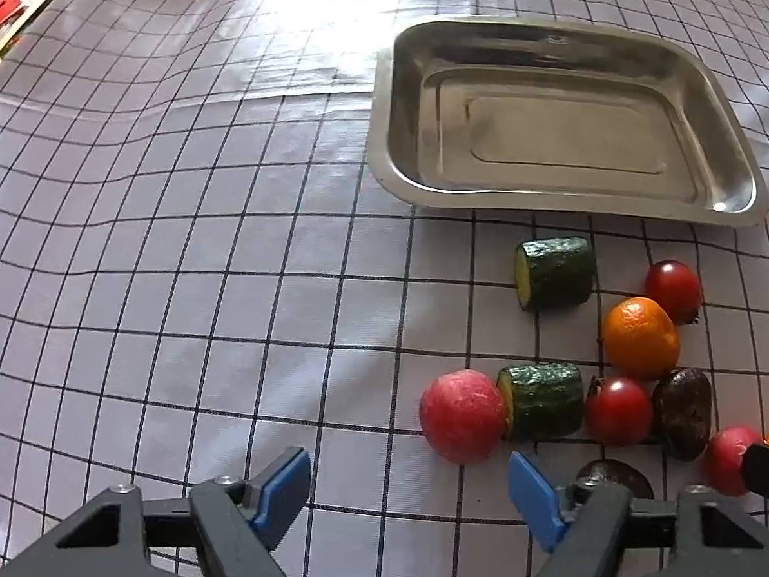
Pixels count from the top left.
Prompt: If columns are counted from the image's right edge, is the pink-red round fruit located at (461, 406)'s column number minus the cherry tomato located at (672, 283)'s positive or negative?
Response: Positive

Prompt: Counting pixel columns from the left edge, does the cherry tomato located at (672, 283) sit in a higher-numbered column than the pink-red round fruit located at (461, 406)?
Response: Yes

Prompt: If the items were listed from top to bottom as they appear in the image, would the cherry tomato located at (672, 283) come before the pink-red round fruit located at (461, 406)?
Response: Yes

